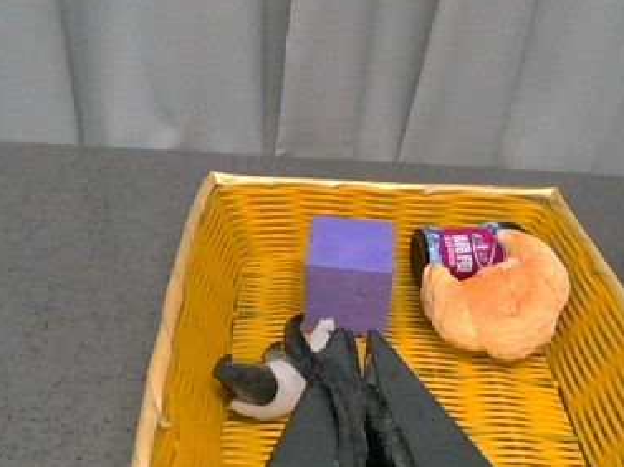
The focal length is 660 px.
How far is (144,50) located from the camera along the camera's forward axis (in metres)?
0.60

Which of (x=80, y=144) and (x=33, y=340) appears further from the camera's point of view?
(x=80, y=144)

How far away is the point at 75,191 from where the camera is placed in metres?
0.59

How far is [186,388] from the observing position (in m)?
0.36

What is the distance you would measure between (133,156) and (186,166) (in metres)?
0.06

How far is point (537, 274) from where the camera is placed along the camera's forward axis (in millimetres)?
434

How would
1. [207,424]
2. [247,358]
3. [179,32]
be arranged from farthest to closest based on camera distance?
[179,32] → [247,358] → [207,424]

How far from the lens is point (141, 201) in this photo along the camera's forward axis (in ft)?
1.91

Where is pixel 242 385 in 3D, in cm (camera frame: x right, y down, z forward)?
(-3.9, 8.5, 37.0)

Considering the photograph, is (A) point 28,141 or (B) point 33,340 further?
(A) point 28,141

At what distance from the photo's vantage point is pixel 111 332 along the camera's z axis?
17.81 inches

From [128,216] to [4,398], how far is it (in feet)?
0.66

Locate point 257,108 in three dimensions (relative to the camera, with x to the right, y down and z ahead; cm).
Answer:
(-5.3, -12.0, 63.3)

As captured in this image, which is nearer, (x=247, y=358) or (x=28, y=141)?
(x=247, y=358)

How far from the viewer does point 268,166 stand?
647 mm

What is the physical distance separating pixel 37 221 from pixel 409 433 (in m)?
0.53

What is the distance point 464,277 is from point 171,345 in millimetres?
220

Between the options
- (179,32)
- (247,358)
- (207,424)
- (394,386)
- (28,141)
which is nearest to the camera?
(394,386)

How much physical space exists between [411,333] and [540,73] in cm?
31.2

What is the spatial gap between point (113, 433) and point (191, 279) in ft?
0.34

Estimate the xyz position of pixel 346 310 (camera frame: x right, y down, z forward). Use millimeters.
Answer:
(23, 51, 437)

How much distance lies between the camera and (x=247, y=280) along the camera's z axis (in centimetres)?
50.0

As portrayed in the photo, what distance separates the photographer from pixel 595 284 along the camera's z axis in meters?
0.45
